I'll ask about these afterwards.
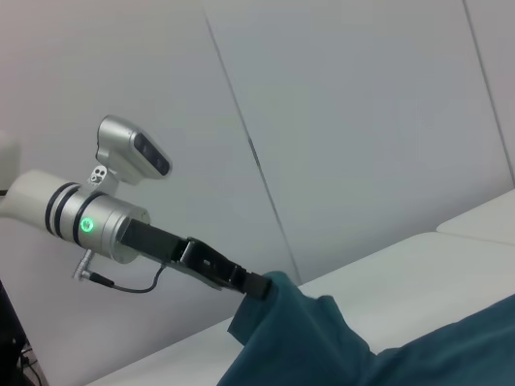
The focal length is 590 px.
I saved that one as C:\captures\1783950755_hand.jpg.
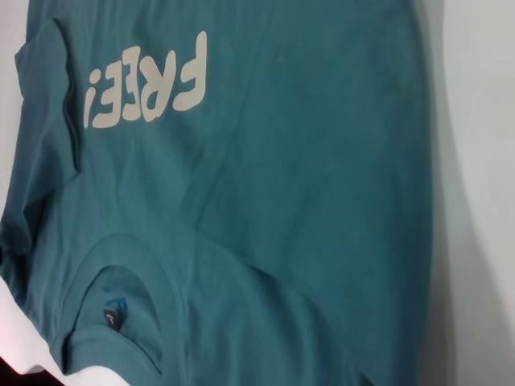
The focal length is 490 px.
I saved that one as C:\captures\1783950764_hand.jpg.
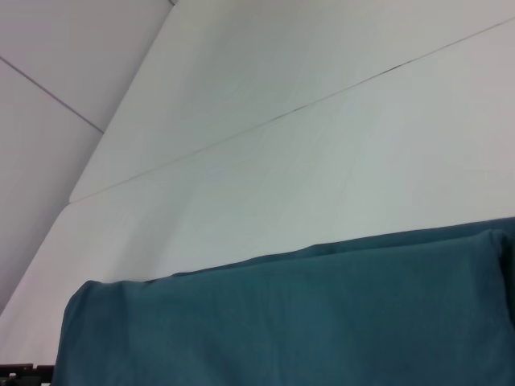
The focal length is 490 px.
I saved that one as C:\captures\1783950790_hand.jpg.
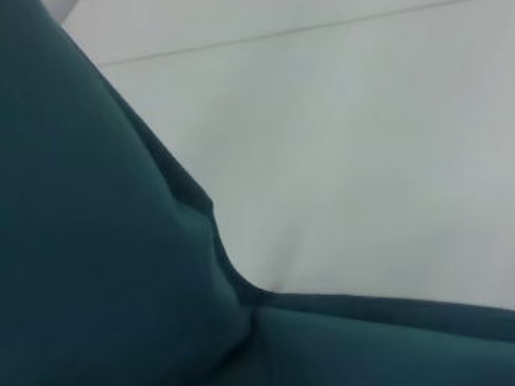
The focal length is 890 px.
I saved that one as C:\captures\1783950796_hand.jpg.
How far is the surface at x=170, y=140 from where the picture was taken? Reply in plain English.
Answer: That's 63.0 centimetres.
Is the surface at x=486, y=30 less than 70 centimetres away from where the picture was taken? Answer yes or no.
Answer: Yes.
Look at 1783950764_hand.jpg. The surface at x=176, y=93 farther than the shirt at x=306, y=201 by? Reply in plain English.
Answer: It's 9.6 centimetres deeper.
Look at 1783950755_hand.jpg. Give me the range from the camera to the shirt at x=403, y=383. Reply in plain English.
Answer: Roughly 49.0 centimetres from the viewpoint.
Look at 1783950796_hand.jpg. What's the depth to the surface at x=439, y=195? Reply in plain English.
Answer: 42.3 centimetres.
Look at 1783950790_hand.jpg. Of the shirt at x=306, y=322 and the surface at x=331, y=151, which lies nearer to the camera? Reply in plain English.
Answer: It looks like the shirt at x=306, y=322 is nearer.
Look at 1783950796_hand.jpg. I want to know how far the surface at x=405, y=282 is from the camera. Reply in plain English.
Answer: About 40.2 centimetres from the camera.
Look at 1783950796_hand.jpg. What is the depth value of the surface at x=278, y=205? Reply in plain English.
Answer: It's roughly 50.0 centimetres from the lens.
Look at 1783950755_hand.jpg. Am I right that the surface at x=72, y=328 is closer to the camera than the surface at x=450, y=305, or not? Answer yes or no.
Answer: No.
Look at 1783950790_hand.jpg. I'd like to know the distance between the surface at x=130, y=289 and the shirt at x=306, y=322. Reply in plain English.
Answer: I'd say 27.0 centimetres.
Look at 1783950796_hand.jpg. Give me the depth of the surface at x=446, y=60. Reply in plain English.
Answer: Its depth is about 48.2 centimetres.
